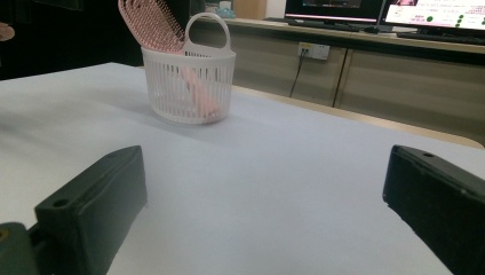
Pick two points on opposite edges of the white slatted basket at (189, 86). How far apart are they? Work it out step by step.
Physical size ≈ 12.2 cm
Edge pixels: (147, 76), (234, 63)
Size in the image = √((234 - 147)² + (76 - 63)²) = 88 px
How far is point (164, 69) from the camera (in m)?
0.316
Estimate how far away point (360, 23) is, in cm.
156.6
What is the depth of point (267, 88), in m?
1.641
